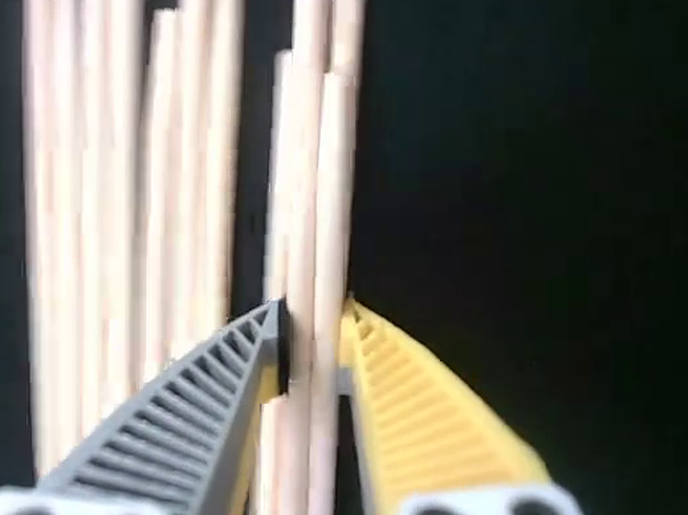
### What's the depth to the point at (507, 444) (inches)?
3.6 inches

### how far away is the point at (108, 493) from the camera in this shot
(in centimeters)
8.1 centimeters

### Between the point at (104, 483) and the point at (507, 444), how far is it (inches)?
2.3 inches

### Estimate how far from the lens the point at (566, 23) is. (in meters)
0.114 meters

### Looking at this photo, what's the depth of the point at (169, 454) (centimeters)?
8.8 centimeters

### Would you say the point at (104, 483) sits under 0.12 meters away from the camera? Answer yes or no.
Yes

